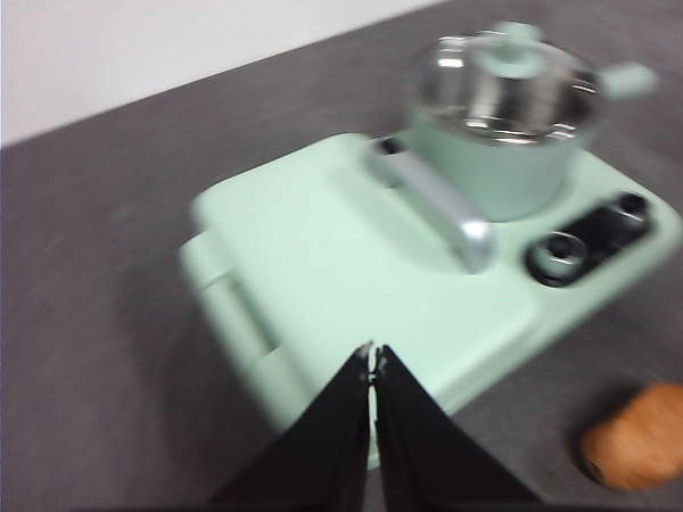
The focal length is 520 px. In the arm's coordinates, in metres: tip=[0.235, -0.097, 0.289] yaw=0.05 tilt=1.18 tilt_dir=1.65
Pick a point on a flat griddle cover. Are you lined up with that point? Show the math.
Flat griddle cover: pixel (343, 274)
Going straight down, the gripper lands: below the picture
Gap right in the picture ≈ -0.033 m
Gap up in the picture ≈ 0.184 m
Picture right, in the arm's axes = (cos(yaw), sin(yaw)) = (cos(0.05), sin(0.05)) = (0.999, 0.050)
Picture up, in the arm's axes = (-sin(yaw), cos(yaw)) = (-0.050, 0.999)
Move = gap right × picture right + gap up × picture up = -0.033 × (0.999, 0.050) + 0.184 × (-0.050, 0.999) = (-0.042, 0.182) m
New position = tip + move = (0.235, -0.097) + (-0.042, 0.182) = (0.193, 0.085) m
Length of the move = √((-0.042)² + 0.182²) = 0.187 m
Lined up (within 0.02 m)? 0.187 ≥ 0.02, so no
